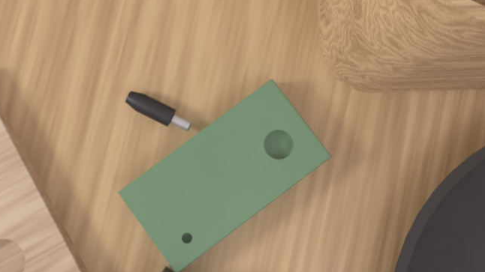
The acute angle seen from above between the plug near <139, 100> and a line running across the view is 26°.
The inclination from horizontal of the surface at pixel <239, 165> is 0°.
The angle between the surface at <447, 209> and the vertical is 59°.
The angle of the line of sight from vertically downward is 6°.
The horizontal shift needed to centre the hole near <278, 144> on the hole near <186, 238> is 0.07m.
